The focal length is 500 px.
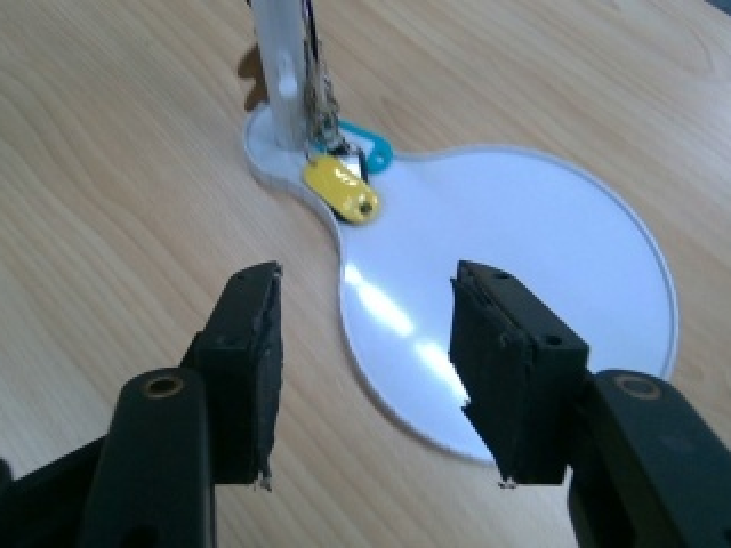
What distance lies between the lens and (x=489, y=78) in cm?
31.8

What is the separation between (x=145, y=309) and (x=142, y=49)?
0.18m

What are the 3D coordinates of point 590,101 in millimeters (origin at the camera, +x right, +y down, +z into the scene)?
(137, -106, 315)

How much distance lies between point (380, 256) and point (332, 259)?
1.13 inches

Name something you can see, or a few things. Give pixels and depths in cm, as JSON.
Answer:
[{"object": "white base plate", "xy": [551, 250], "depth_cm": 27.0}, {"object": "yellow tag", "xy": [341, 190], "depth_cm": 26.6}]

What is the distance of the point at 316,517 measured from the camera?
0.23 m

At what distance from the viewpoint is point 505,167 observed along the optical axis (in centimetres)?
28.5

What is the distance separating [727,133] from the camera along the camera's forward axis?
311 millimetres

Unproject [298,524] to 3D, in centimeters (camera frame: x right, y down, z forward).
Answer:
(-3.2, 11.6, 22.8)

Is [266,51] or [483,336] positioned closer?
[483,336]

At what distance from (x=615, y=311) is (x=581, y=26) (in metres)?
0.20

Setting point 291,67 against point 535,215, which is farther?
point 535,215

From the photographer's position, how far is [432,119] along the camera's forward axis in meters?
0.31

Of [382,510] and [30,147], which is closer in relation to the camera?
[382,510]

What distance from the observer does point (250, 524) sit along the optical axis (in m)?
0.23

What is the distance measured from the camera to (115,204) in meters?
0.28

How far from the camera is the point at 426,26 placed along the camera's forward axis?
0.33 meters

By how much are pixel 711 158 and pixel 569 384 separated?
29.8cm
